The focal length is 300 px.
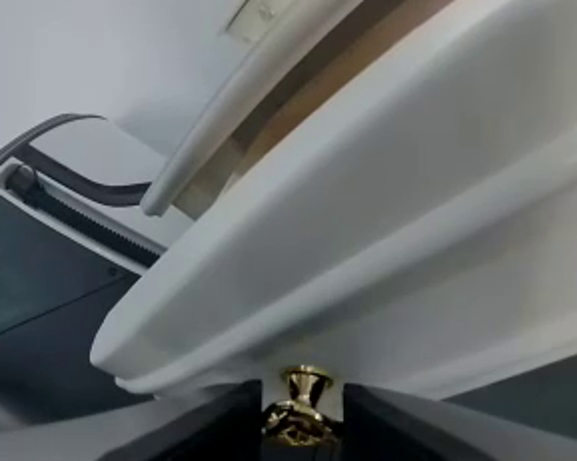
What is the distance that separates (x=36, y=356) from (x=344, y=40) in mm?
530

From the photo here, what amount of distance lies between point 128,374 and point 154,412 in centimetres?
8.5

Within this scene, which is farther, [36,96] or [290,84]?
[36,96]

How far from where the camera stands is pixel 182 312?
4.23 inches

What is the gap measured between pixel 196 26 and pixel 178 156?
498 mm

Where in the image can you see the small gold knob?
(302, 404)

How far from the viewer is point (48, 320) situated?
36.4 centimetres

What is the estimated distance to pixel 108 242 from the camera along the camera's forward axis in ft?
1.545

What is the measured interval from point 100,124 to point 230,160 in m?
0.472

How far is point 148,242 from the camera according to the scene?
51.4 cm

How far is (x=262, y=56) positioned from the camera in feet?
0.655

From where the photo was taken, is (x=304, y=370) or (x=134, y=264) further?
(x=134, y=264)

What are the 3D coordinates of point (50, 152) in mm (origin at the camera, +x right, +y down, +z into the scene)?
(-433, -143, 463)

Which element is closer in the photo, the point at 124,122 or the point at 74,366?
the point at 74,366

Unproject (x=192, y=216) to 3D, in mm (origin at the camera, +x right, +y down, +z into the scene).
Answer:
(-132, -19, 404)

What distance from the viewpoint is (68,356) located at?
365 mm

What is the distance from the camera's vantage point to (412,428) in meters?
0.068

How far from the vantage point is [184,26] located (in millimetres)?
595
